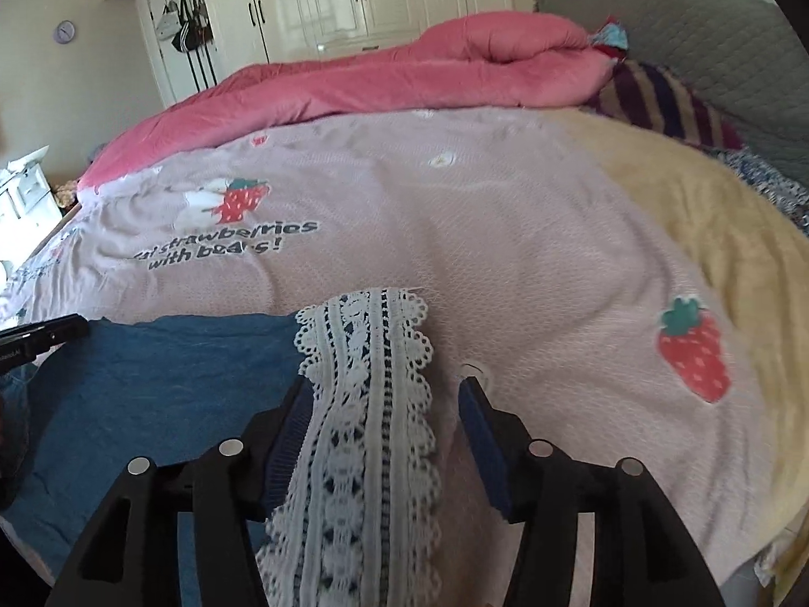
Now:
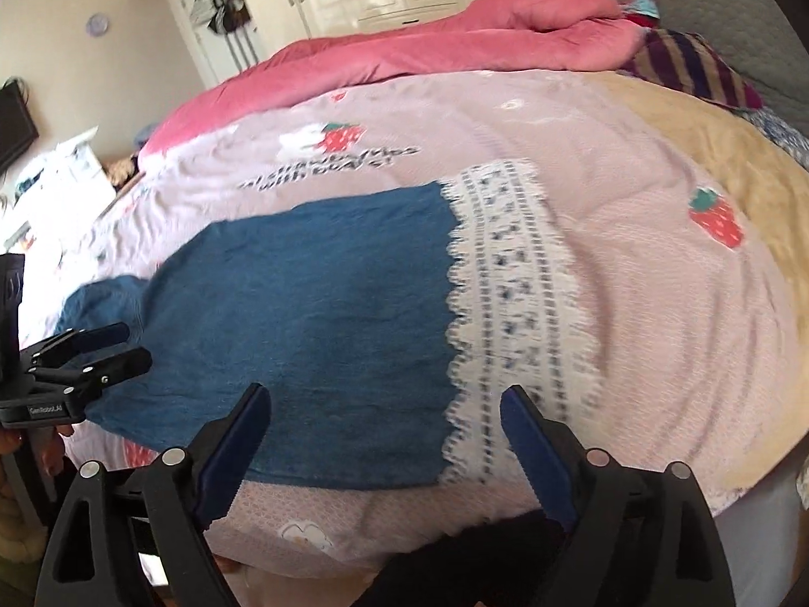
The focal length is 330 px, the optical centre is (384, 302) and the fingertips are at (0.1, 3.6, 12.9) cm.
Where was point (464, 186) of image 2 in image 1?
[324, 331]
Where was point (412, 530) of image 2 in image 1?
out of view
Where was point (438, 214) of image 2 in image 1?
[288, 371]
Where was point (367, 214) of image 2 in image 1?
[213, 349]
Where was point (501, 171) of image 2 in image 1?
[369, 314]
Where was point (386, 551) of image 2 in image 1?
out of view
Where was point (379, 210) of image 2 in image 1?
[226, 345]
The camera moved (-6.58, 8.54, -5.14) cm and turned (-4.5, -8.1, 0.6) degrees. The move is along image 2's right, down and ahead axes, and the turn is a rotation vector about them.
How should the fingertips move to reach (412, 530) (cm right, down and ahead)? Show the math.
In image 1: out of view, so can't triangulate
Depth by eye ≈ 13.5 cm
Right of the camera ≈ 1.3 cm
Down from the camera ≈ 11.3 cm
From the fingertips = (right, down, depth) − fingertips = (1.3, 11.3, 13.5) − (0.1, 3.6, 12.9) = (1.2, 7.7, 0.6) cm
Is that point where the fingertips would close? no
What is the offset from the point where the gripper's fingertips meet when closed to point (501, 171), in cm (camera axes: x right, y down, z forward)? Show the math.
In image 1: (369, 314)
Lens distortion: too large to triangulate
Depth by eye ≈ 21.3 cm
Right of the camera ≈ 8.4 cm
Down from the camera ≈ -9.4 cm
From the fingertips = (right, down, depth) − fingertips = (8.4, -9.4, 21.3) − (0.1, 3.6, 12.9) = (8.3, -13.0, 8.4) cm
Is that point where the fingertips would close? no
